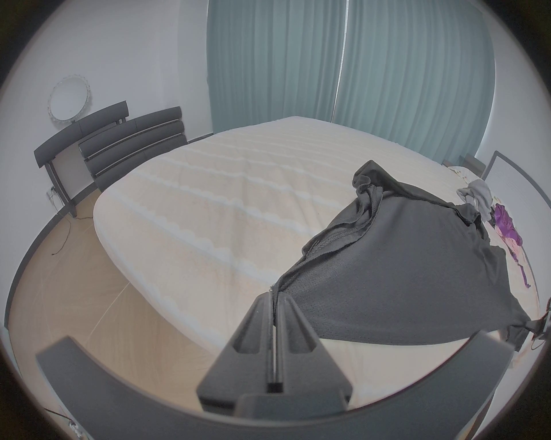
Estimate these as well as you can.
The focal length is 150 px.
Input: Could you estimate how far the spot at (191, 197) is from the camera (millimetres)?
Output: About 220 millimetres.
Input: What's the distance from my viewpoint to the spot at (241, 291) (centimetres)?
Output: About 12.9 centimetres.
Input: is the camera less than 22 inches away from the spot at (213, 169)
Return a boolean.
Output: True
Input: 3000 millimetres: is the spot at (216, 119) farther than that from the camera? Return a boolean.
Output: False
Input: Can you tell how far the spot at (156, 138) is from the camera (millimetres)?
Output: About 1229 millimetres.
